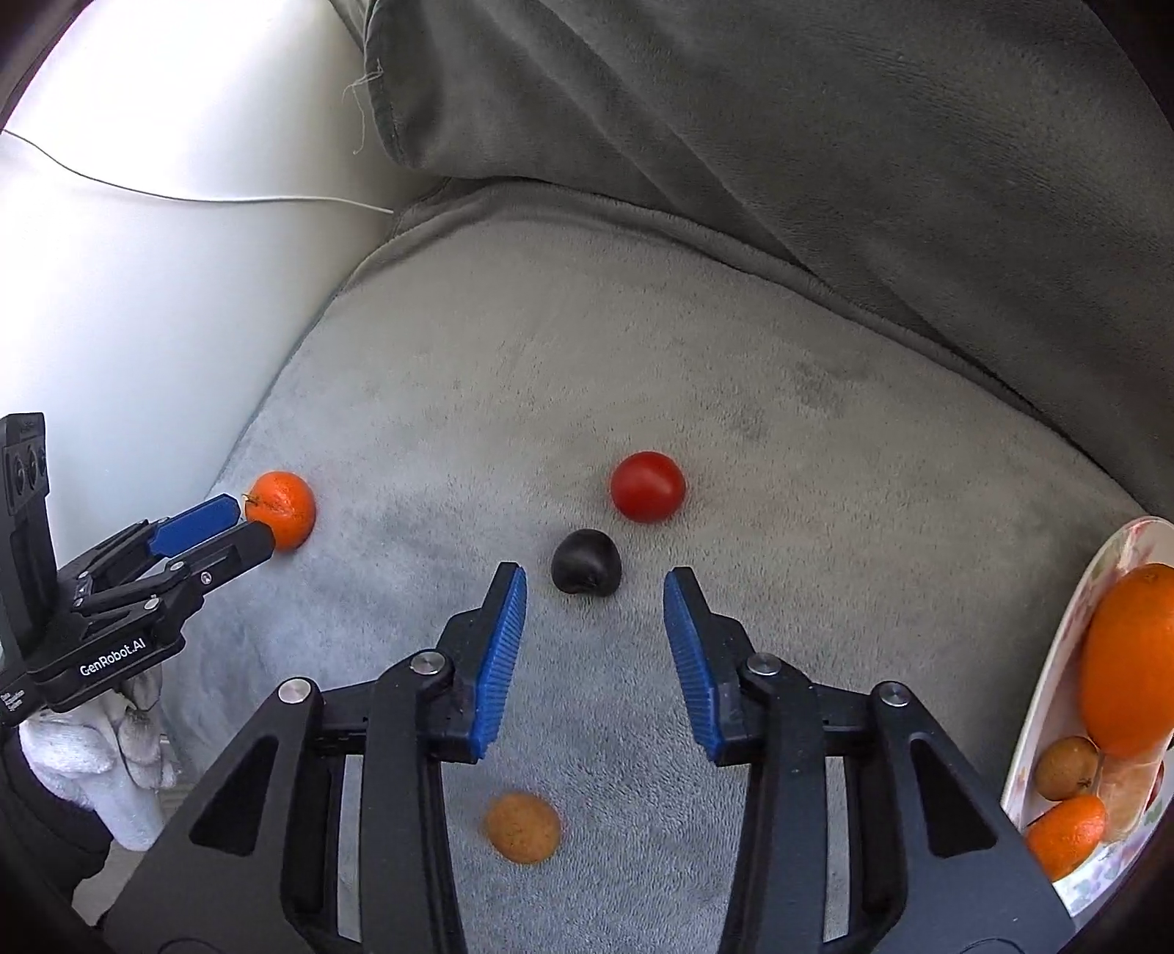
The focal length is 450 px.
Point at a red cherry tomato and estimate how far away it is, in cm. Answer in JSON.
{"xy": [646, 481], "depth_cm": 14.7}
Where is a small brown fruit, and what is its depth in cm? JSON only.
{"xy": [523, 829], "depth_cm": 10.9}
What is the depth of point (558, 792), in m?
0.128
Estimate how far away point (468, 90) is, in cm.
17.4
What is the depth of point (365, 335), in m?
0.241
